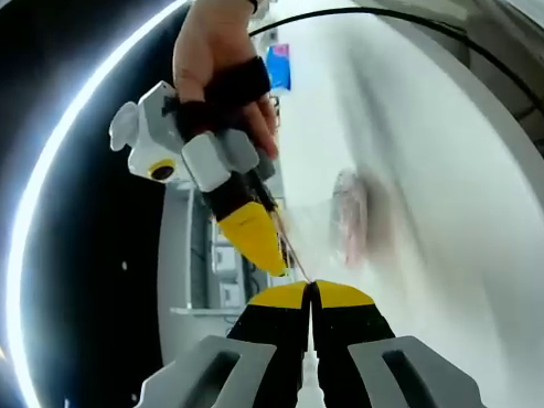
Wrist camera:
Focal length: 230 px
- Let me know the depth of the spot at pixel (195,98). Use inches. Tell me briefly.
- About 6.0 inches.
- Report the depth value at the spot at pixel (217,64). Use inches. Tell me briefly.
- Looks like 6.4 inches.
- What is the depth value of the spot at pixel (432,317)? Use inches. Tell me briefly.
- I'd say 5.3 inches.
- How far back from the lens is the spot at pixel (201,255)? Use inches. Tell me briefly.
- About 107.8 inches from the camera.
